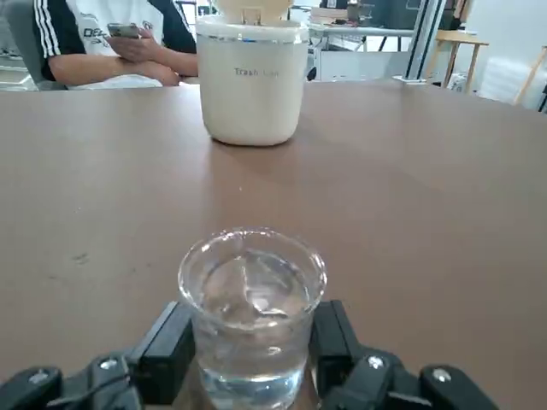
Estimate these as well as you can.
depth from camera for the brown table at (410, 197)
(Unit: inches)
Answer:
It's roughly 13.2 in from the lens.
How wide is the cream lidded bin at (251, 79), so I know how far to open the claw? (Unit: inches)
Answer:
Roughly 4.9 in.
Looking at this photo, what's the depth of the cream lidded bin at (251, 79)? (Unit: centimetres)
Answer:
36.3 cm or so.
